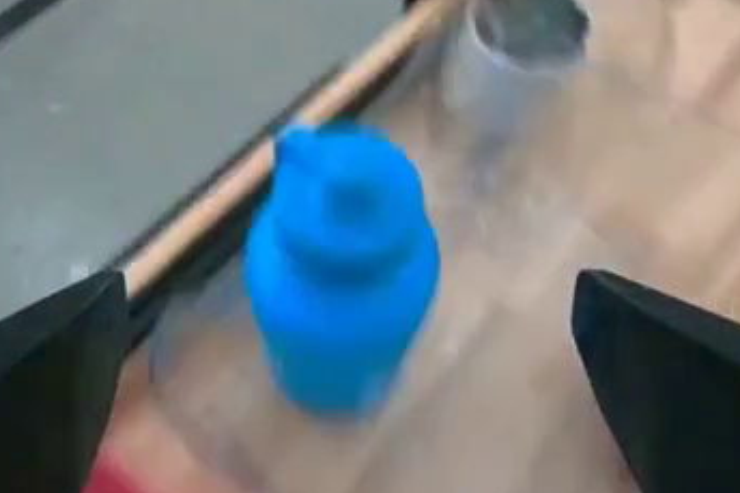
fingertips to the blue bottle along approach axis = 9.5 cm
